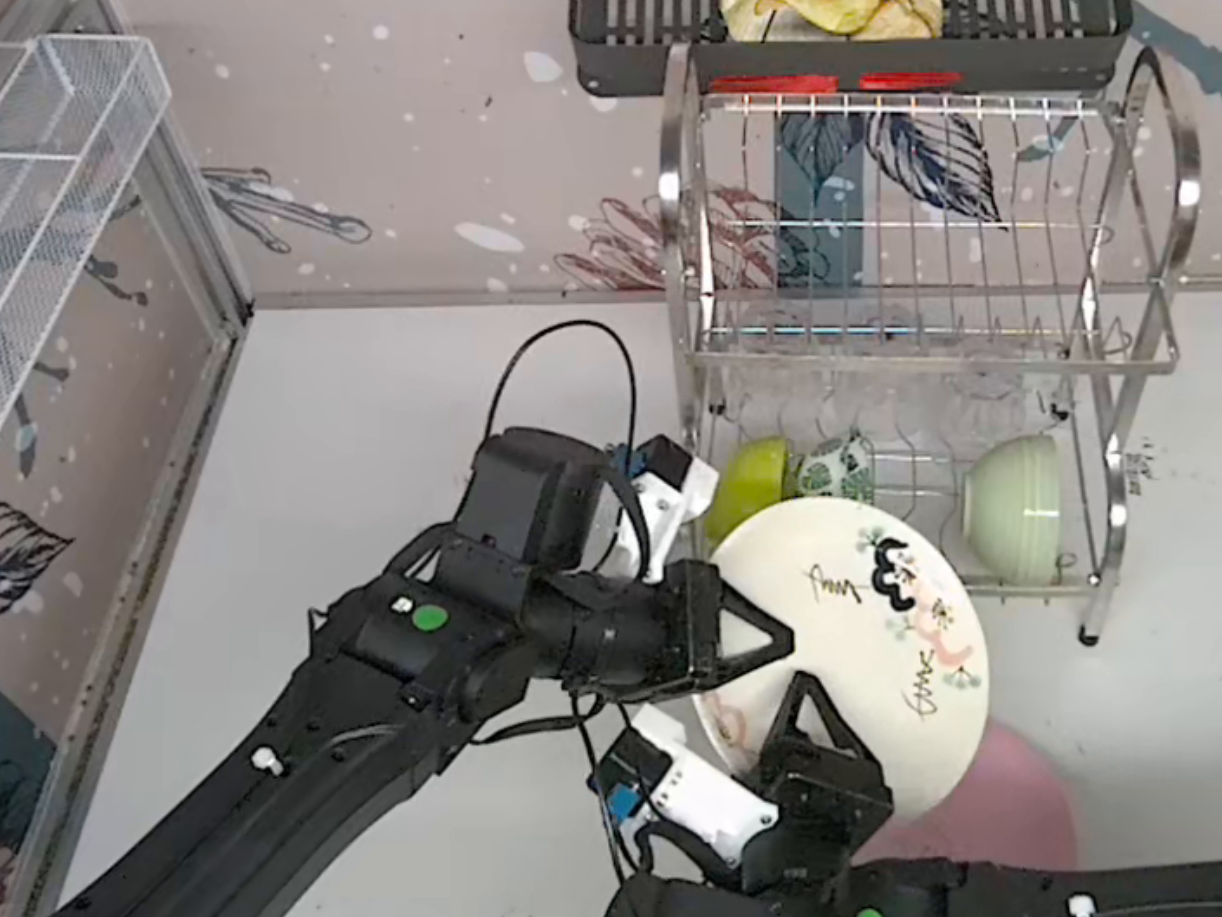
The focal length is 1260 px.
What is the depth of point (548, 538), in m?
0.63
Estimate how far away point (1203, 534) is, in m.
1.07
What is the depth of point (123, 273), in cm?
110.1
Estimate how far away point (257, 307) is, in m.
1.26
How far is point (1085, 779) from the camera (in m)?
0.93
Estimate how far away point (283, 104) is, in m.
1.12
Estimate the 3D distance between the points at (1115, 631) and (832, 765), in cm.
41.3
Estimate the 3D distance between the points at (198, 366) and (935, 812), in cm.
87.9
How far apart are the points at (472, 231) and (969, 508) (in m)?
0.58
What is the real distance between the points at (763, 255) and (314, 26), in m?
0.46
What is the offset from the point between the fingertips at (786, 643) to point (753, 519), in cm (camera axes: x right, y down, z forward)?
-2.0, -7.5, -0.1
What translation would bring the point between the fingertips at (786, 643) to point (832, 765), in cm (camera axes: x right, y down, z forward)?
2.3, 4.5, -9.5
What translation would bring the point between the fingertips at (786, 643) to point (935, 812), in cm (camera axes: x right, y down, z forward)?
8.6, 9.3, -2.4
